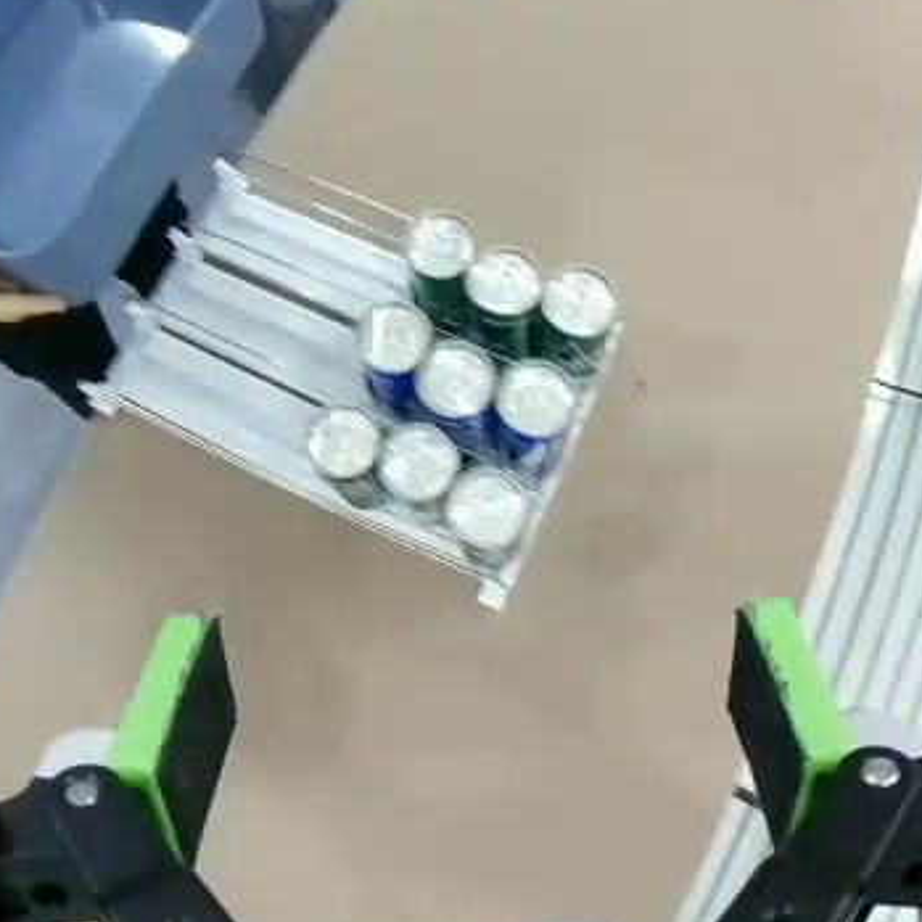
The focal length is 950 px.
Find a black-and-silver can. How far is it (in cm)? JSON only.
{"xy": [347, 439], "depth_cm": 62.6}
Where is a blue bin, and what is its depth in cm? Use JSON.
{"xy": [35, 125], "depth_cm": 62.9}
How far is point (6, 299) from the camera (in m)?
0.535
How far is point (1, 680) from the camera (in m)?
0.687
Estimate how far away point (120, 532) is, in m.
0.731
